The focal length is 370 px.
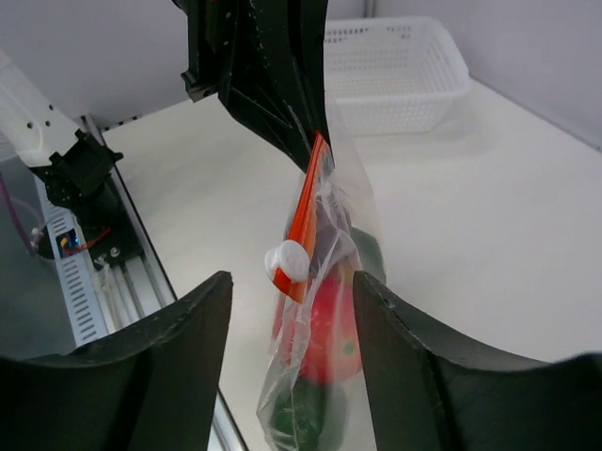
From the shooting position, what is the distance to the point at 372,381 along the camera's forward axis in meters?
0.116

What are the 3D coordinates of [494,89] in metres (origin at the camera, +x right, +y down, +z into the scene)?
(0.393, -0.283, 0.742)

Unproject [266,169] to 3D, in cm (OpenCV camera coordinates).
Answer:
(-5.8, -10.1, 63.0)

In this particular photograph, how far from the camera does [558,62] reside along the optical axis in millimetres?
626

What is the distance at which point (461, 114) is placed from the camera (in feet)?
2.277

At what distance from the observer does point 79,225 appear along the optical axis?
55.9 centimetres

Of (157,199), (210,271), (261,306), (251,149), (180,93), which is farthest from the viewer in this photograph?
(180,93)

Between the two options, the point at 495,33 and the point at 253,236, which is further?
the point at 495,33

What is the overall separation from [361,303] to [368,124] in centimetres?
54.2

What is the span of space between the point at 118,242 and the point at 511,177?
618 millimetres

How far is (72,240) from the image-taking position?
558 millimetres

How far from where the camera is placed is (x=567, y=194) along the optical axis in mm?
561

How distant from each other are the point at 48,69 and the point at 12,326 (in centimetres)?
46.8

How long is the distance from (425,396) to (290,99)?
17.6cm

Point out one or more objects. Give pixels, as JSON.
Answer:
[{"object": "green ball", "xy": [308, 415]}, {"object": "red tomato", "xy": [331, 331]}]

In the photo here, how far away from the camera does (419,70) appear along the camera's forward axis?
0.742 m

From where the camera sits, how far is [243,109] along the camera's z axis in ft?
0.786

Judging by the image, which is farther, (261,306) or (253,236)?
(253,236)
